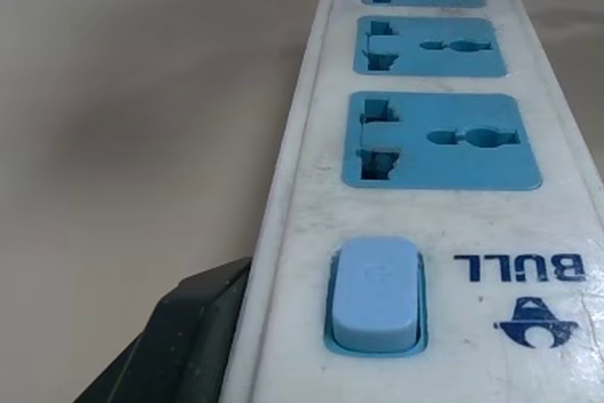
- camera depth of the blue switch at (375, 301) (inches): 3
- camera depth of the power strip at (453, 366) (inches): 3
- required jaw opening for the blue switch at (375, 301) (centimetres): 1
